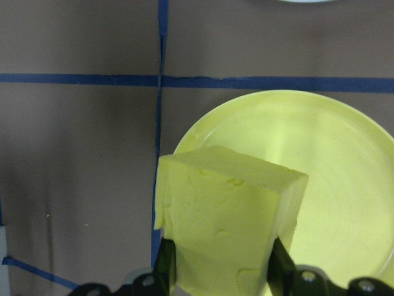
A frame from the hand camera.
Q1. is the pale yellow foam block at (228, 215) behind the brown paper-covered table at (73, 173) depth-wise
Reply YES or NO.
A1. NO

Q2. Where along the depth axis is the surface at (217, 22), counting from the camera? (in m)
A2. 0.23 metres

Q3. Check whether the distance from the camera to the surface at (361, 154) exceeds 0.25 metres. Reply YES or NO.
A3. NO

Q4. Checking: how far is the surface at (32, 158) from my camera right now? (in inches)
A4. 13 inches

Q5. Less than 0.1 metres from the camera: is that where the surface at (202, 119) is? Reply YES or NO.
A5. NO

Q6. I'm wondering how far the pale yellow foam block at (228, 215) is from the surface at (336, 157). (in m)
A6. 0.12 metres

